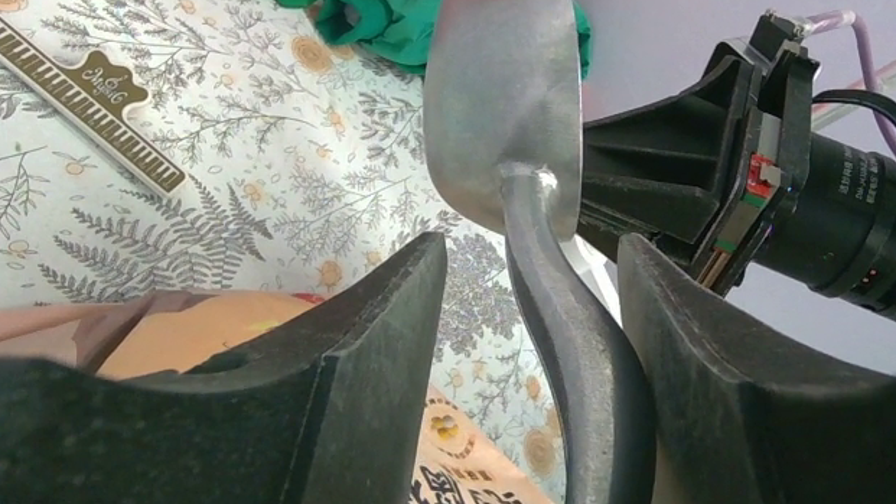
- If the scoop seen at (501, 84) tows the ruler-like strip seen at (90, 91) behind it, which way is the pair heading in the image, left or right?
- right
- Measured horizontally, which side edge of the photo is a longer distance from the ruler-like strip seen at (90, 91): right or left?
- right
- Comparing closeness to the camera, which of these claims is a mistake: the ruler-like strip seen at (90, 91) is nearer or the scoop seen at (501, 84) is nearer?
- the ruler-like strip is nearer
